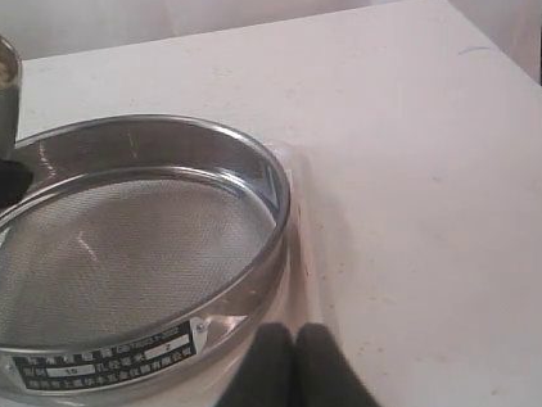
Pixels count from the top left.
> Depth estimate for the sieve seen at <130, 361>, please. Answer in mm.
The sieve seen at <130, 361> sits about 289 mm away.
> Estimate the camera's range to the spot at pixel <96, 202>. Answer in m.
About 0.444 m from the camera.
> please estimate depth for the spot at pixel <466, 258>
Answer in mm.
364 mm, roughly.
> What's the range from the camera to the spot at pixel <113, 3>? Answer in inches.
28.1 in, roughly.
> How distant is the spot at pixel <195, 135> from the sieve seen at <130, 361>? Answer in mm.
approx 181 mm
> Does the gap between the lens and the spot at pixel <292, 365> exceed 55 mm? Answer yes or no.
yes
